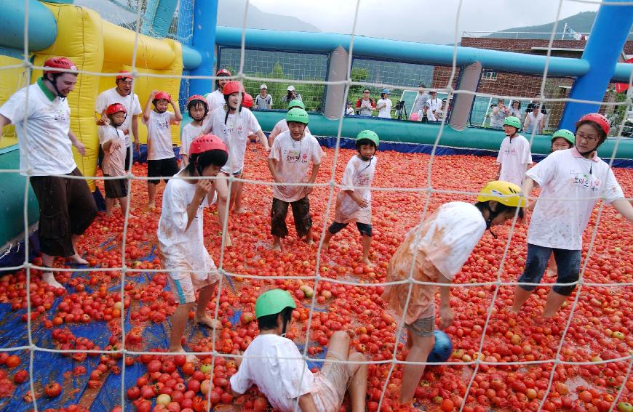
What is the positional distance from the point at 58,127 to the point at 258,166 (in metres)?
5.63

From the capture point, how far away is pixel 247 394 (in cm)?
251

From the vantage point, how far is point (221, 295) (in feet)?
11.6

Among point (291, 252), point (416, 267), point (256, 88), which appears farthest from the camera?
point (256, 88)

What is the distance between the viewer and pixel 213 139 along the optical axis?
97.5 inches

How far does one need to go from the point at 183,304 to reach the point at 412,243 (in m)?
1.50

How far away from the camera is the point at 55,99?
315cm

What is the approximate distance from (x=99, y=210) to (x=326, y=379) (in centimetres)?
414

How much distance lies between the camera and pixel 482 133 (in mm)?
11961

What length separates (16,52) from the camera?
3.74 metres

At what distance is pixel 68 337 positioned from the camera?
282 centimetres

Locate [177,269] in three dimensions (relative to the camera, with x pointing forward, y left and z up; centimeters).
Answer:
(253, 87, -39)

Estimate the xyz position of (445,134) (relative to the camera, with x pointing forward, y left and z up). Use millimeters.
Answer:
(11836, -3767, 2080)

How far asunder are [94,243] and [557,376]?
14.4 feet

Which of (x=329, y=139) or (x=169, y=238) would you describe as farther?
(x=329, y=139)

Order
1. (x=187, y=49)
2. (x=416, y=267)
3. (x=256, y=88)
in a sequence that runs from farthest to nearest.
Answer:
(x=256, y=88) > (x=187, y=49) > (x=416, y=267)

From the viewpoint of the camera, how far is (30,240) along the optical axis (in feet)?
12.7

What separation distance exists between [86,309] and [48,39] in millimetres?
2762

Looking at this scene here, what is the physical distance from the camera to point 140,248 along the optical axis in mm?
4340

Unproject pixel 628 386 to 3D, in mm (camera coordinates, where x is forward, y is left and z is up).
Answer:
(2930, -2256, -1308)

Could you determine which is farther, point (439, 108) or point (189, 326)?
point (439, 108)

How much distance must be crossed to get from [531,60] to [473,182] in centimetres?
495

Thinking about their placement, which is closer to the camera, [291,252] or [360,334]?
[360,334]
